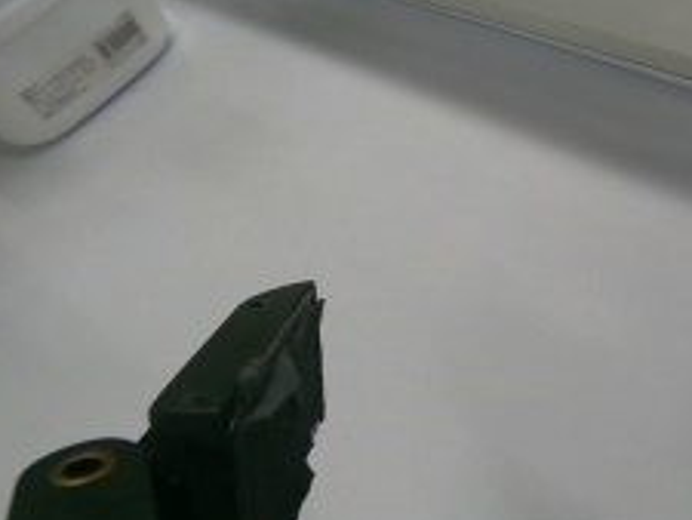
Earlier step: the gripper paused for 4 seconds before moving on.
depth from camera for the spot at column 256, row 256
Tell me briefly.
Estimated at 0.271 m.
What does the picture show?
A dark gripper reaches over a white surface, with part of a white container at the top left and the edge of a pale object at the top right.
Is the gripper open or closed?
Can't tell from this view
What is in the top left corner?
A white container with a printed label
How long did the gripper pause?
4 seconds
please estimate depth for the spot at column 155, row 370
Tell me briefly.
Roughly 0.258 m.
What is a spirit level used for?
It is used to check whether a surface is level or upright.
